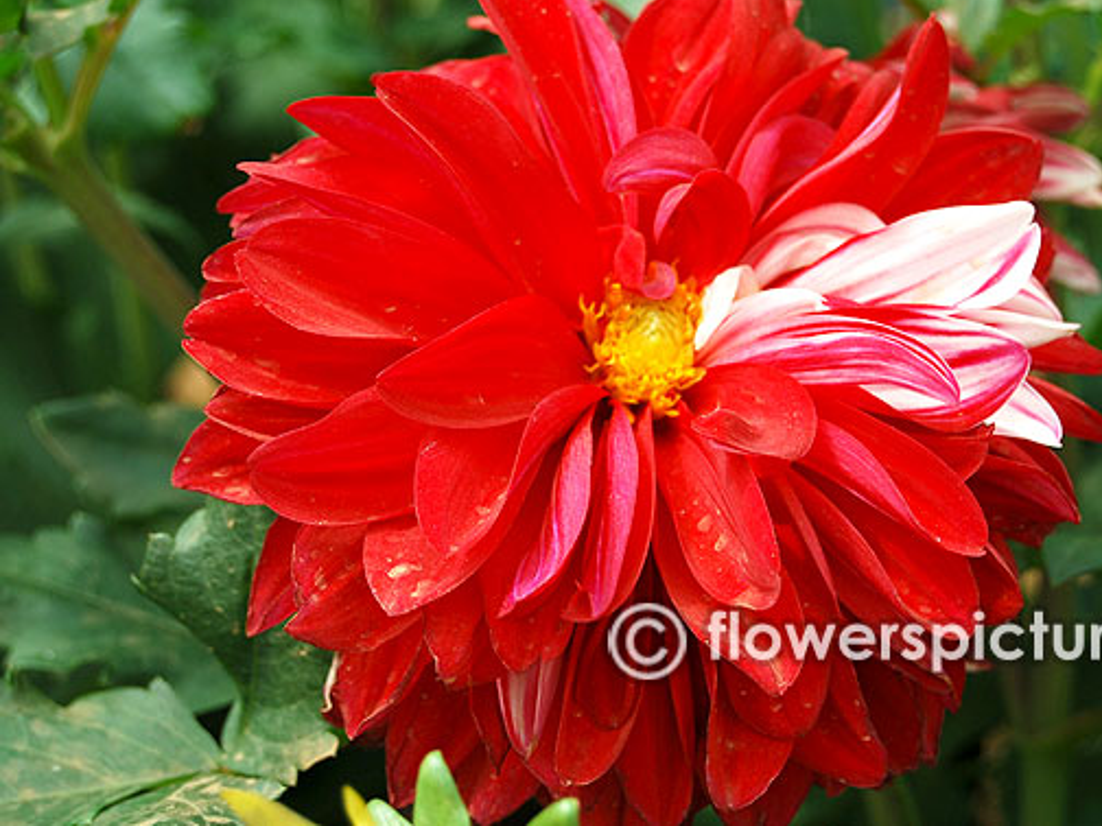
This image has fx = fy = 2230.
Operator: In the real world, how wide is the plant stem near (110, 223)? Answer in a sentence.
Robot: The true width of the plant stem near (110, 223) is 0.7 centimeters.
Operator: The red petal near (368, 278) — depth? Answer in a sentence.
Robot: The range from the camera to the red petal near (368, 278) is 30.9 centimeters.
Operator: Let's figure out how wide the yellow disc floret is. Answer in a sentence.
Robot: The estimated width of the yellow disc floret is 1.9 centimeters.
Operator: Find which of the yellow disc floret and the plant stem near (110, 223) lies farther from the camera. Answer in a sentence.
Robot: Depth comparison of the yellow disc floret and the plant stem near (110, 223): the farther is the plant stem.
